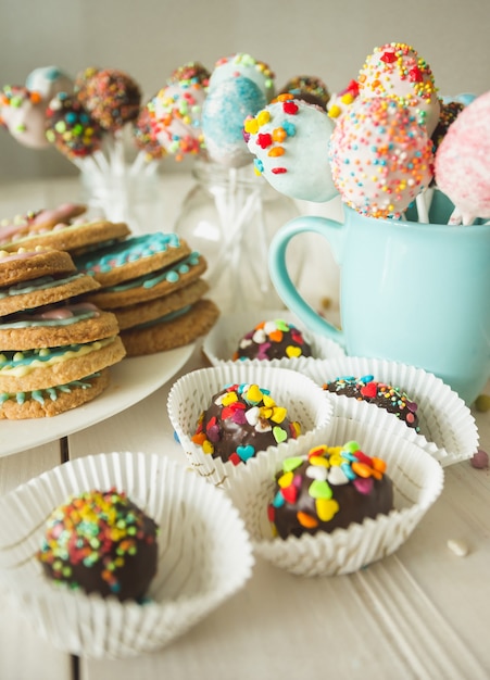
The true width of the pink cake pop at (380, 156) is 0.04 meters.
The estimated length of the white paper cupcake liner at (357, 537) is 0.07 meters.
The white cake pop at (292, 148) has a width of 0.04 meters.
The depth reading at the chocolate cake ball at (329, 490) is 0.33 meters.
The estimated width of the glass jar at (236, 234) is 0.08 meters.
